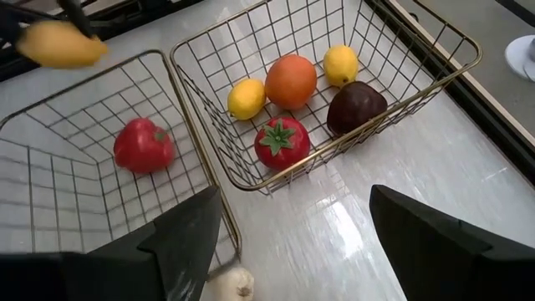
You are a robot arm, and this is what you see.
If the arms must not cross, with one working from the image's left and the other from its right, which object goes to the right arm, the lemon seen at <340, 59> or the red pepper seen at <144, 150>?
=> the lemon
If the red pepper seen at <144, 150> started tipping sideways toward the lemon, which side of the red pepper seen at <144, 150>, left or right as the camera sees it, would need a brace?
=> right
